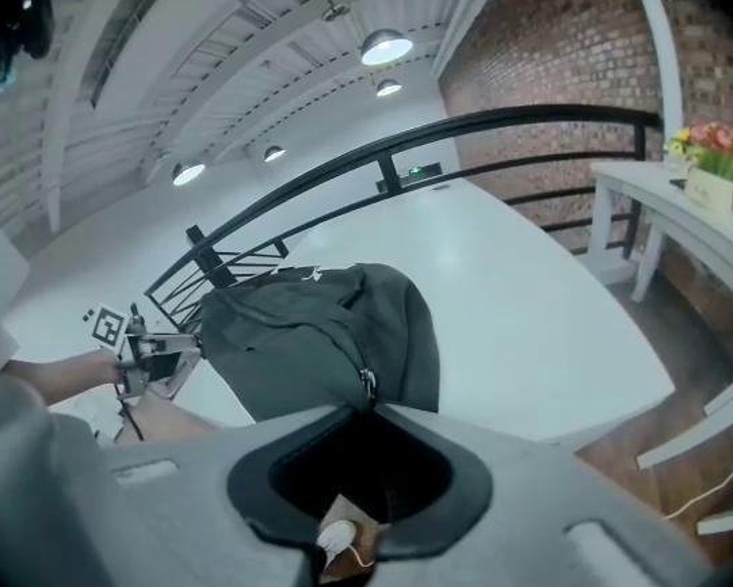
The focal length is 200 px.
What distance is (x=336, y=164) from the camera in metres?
0.810

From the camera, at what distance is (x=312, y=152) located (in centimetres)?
482.8

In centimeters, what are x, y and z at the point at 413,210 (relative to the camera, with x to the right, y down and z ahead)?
(12.6, -22.1, 52.2)

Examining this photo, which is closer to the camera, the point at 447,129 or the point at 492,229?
the point at 492,229

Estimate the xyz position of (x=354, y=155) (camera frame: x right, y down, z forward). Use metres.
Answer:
(-0.051, -0.581, 0.775)

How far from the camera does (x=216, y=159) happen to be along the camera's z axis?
375.2 centimetres

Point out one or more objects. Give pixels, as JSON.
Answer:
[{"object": "black railing", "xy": [473, 132]}, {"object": "black bag", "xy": [298, 335]}, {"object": "metal zip slider", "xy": [369, 384]}, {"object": "white table", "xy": [527, 321]}]

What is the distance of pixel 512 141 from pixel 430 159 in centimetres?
339.3

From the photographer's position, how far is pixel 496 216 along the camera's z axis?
0.342m

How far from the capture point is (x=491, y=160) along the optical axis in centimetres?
295.1

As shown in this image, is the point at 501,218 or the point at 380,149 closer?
the point at 501,218

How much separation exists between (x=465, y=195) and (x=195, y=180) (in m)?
5.429

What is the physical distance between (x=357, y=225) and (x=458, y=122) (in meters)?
0.599

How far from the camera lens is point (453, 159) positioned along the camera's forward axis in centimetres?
495.2

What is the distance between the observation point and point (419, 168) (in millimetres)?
5240

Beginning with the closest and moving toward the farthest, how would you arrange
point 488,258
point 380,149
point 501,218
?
1. point 488,258
2. point 501,218
3. point 380,149

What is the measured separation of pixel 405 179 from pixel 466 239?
616.0 centimetres

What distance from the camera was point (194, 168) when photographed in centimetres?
215.1
